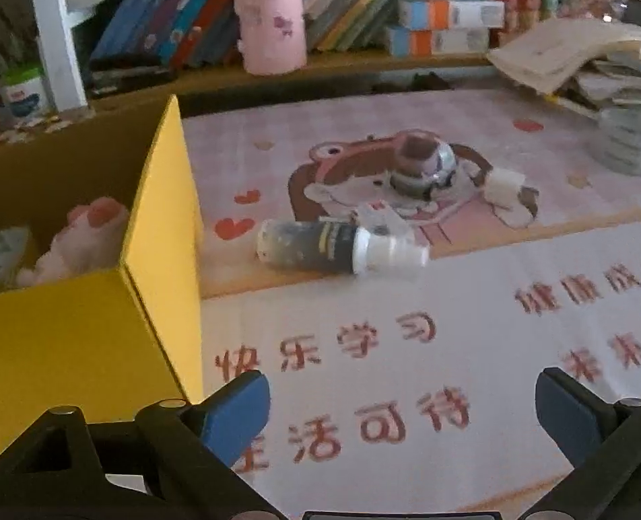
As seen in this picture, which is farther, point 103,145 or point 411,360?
point 103,145

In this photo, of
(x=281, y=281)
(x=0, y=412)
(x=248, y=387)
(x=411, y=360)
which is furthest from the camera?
(x=281, y=281)

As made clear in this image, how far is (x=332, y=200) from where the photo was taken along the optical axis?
0.435 metres

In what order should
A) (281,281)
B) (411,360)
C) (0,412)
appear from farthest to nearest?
(281,281) → (411,360) → (0,412)

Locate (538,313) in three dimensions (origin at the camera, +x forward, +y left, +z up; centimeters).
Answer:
(30.0, -13.9, -3.5)

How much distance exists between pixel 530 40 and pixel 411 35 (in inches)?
6.56

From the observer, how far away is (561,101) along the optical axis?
58.0 centimetres

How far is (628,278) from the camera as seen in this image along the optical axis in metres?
0.315

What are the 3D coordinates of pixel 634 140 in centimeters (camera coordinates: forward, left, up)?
(41.4, -30.5, 12.0)

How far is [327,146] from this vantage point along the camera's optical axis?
520mm

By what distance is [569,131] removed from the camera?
0.520 meters

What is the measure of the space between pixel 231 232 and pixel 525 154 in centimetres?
30.3

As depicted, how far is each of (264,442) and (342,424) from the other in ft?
0.138

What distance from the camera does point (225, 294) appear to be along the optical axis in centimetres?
34.6

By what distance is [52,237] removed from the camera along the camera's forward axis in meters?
0.387

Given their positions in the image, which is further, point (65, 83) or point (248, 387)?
point (65, 83)

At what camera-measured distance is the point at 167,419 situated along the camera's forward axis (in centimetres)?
9.2

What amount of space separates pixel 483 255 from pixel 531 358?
3.97 inches

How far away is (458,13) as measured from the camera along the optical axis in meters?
0.614

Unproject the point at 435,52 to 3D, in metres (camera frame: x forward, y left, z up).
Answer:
(0.649, -0.154, 0.293)

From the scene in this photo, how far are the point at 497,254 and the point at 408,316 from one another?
0.093 m

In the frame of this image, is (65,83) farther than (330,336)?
Yes

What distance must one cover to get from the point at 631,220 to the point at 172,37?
626mm
